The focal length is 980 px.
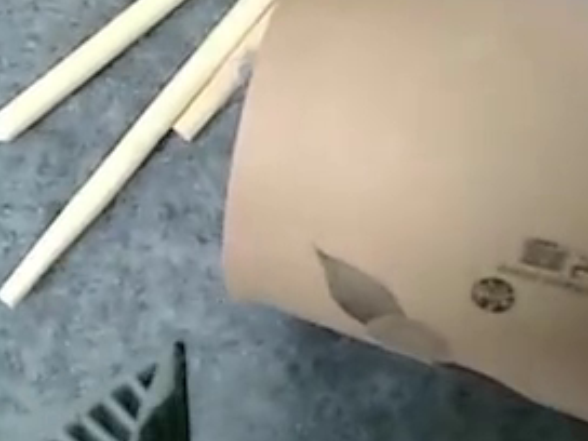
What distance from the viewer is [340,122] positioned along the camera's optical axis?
0.413 ft

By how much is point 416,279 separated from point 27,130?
0.265 ft

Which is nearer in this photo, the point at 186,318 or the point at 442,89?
the point at 442,89

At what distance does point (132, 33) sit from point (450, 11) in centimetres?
6.7

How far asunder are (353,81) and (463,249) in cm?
2.6

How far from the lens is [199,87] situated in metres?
0.173

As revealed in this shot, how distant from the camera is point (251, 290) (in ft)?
0.461

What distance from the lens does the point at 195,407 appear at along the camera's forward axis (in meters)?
0.165

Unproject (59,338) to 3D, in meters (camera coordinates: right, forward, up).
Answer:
(-0.040, 0.166, -0.020)

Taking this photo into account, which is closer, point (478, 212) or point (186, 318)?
point (478, 212)

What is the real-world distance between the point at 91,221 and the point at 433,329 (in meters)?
0.068

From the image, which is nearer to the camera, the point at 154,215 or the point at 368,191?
the point at 368,191

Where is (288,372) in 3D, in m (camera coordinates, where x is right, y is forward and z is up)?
(-0.001, 0.167, -0.026)

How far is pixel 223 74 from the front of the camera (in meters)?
0.174

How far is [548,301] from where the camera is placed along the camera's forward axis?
4.83 inches

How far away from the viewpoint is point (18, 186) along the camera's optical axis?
170mm

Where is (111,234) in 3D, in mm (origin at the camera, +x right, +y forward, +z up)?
(-32, 170, -2)

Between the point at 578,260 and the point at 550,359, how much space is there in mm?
16

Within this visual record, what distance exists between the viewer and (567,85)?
12.1cm

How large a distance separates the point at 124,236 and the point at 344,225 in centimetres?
5.5

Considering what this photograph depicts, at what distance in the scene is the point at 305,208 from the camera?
0.421 ft
